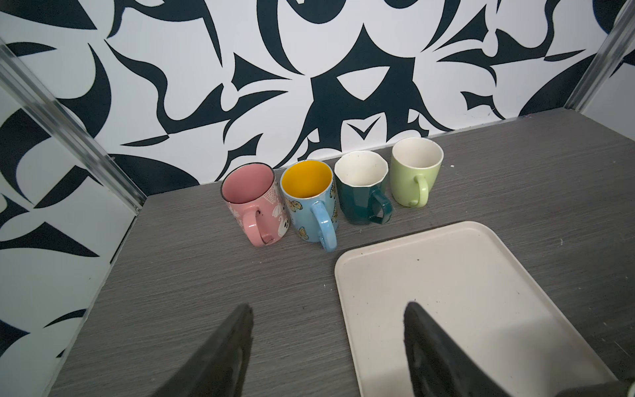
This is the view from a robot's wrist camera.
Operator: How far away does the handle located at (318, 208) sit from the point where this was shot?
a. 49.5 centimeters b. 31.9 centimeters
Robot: b. 31.9 centimeters
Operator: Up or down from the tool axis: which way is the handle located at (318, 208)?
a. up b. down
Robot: b. down
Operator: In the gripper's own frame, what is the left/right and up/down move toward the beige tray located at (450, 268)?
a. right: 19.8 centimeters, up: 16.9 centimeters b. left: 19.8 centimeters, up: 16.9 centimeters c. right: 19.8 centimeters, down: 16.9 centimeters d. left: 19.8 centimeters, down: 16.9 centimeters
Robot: c. right: 19.8 centimeters, down: 16.9 centimeters
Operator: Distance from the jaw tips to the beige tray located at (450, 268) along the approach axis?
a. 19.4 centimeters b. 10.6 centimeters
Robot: a. 19.4 centimeters
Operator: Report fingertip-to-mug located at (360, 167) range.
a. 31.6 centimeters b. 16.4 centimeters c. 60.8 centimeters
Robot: a. 31.6 centimeters
